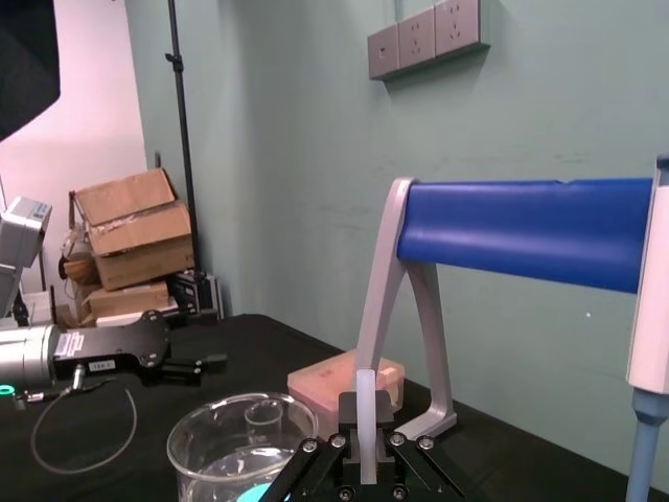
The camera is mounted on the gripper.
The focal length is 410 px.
**Question:** which is nearer, the rod at [364, 403] or pixel [631, 98]
Format: JSON
**Answer:** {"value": "rod at [364, 403]"}

**Question:** Is the gap between the camera and pixel [175, 337] smaller than 40 cm? Format: JSON
**Answer:** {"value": false}

**Question:** How much extra depth does pixel [85, 98] have over pixel [88, 396] (centimeters)? Format: JSON
**Answer:** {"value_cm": 166.8}

**Question:** What distance is pixel [582, 312] from the camera at (centimeters)? Format: JSON
**Answer:** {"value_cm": 63.2}

**Question:** Say the depth of pixel [140, 31]. In centimeters, please. Format: JSON
**Answer:** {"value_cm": 216.7}

**Question:** how far away is pixel [631, 98] from the rod at [364, 403]
In centimeters, please. Format: JSON
**Answer:** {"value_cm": 60.5}

